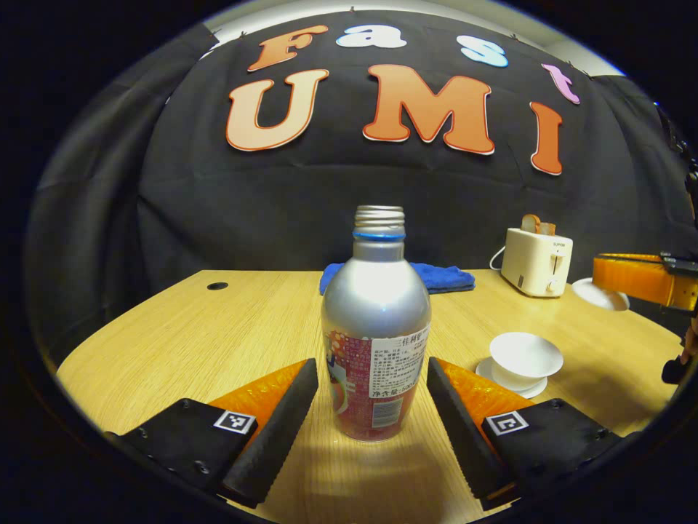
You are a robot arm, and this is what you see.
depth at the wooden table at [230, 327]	12.9 in
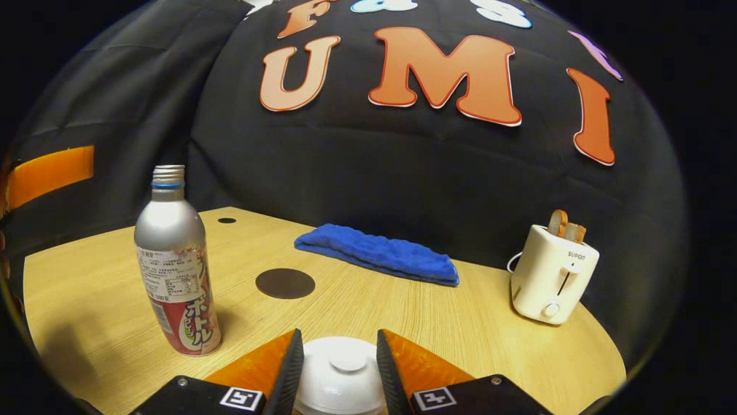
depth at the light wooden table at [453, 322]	11.7 in
